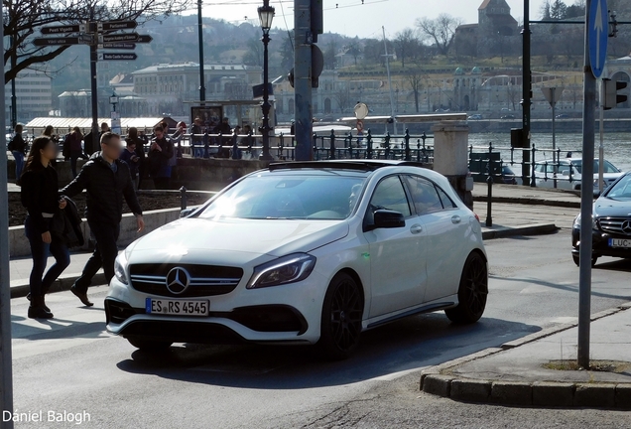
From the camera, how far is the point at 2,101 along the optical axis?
13.2 feet

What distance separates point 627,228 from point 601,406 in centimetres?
842

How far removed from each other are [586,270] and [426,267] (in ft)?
7.18

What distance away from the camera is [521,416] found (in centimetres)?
598

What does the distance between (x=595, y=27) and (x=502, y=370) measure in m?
2.12

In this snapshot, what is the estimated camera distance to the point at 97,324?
959cm

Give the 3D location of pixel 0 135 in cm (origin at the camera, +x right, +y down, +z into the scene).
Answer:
(-111, -28, 396)

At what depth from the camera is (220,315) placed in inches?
283

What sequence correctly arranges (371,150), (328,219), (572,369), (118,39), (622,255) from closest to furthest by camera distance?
(572,369), (328,219), (622,255), (118,39), (371,150)

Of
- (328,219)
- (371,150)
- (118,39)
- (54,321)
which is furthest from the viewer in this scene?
(371,150)

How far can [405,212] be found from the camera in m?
8.81

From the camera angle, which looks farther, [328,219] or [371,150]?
[371,150]

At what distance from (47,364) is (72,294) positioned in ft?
14.7

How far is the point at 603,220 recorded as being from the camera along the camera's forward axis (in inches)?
567

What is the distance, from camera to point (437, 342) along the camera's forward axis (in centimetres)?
869

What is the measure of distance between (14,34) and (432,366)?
14714 mm

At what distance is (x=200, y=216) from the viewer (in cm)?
859

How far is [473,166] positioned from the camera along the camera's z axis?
37.1 metres

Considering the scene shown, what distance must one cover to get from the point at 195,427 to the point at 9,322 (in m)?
1.78

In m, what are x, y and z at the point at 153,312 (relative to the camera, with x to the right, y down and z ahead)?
(-1.06, 0.64, 7.38)

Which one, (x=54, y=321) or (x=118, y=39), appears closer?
(x=54, y=321)

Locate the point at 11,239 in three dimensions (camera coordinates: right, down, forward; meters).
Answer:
(-3.92, 0.33, 14.52)

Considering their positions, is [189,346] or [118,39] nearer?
[189,346]
